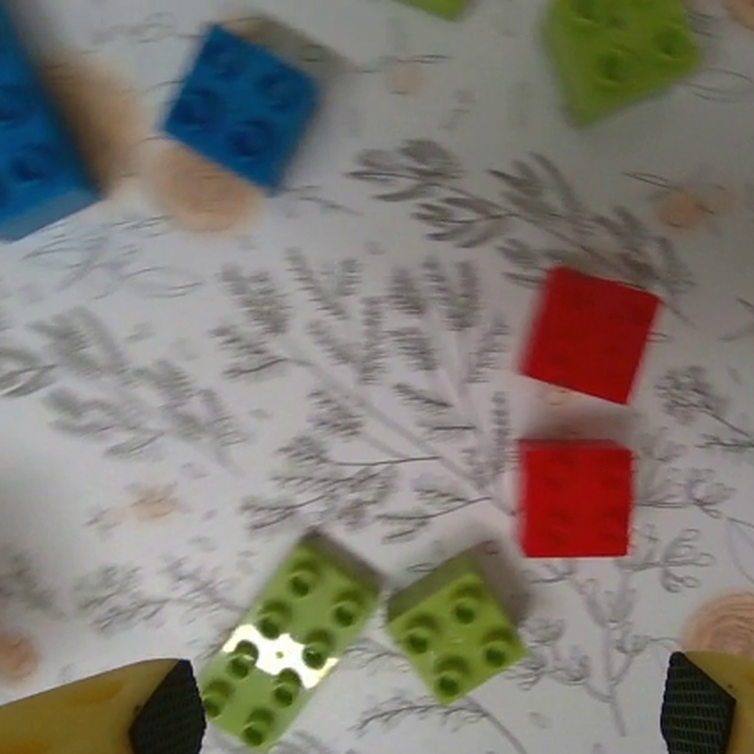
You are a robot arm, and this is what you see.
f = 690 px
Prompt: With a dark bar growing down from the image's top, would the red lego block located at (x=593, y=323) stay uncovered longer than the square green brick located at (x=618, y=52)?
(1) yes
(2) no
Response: 1

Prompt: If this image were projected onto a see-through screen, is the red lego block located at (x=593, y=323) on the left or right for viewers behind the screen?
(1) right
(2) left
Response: 2

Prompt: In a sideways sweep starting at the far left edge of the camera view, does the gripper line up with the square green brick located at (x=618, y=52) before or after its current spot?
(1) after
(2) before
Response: 1

